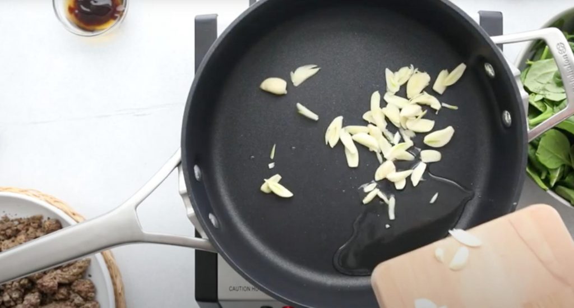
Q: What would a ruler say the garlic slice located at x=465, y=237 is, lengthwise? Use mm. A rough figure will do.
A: It's about 25 mm long.
